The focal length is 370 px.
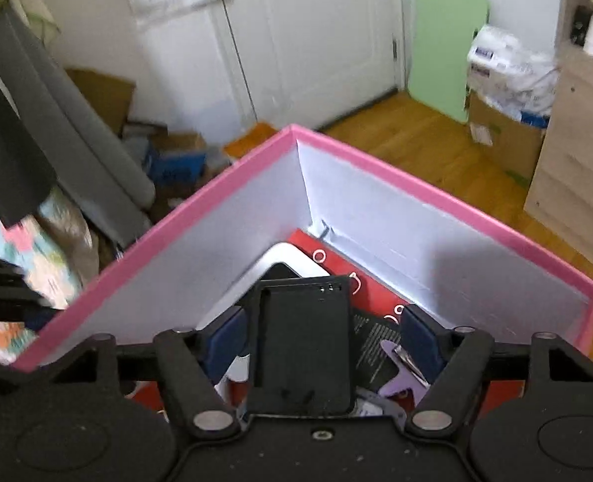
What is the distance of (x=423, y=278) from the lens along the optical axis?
0.237 metres

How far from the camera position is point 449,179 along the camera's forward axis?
1266mm

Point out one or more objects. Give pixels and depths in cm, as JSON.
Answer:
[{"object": "purple clip", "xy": [404, 375], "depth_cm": 19.9}, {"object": "white door", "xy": [307, 0], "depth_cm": 116.7}]

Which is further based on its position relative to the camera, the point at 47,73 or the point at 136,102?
the point at 136,102

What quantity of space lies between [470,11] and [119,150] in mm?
1326

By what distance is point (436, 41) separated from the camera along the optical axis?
52.26 inches

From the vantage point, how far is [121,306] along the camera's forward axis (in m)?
0.207

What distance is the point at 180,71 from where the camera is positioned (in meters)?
1.083

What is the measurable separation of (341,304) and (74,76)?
972 millimetres

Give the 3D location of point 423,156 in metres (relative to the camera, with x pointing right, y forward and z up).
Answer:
(0.489, 1.363, 0.325)

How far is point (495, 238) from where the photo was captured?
0.169 m

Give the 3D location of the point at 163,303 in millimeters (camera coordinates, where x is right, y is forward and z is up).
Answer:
(-87, 230, -41)

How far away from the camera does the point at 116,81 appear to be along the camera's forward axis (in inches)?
34.38

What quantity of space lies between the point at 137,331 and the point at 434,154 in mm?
1363

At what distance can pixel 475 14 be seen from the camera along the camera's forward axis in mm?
1115

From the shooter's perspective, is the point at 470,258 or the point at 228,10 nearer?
the point at 470,258

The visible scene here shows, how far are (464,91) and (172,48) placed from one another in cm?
114.4

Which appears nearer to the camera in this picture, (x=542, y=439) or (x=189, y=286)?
(x=542, y=439)
